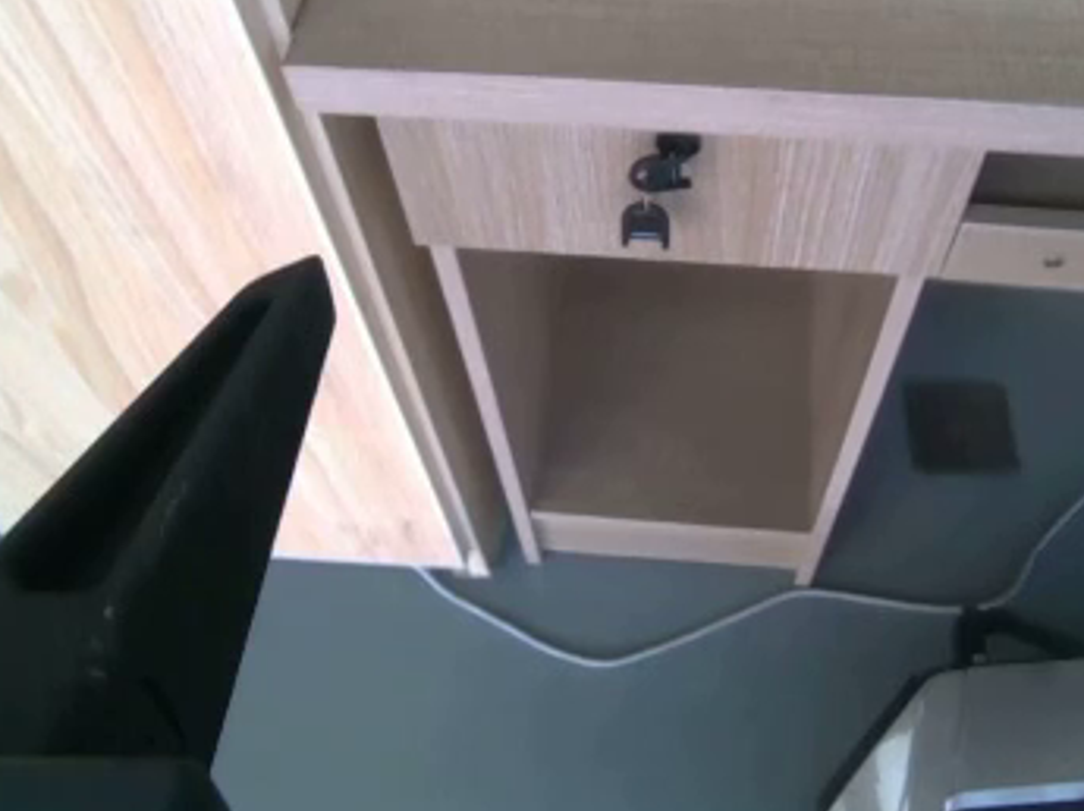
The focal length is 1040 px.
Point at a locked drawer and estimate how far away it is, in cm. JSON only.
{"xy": [824, 205], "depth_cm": 50.9}
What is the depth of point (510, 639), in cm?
99.1
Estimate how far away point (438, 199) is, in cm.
52.8
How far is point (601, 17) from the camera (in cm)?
45.5
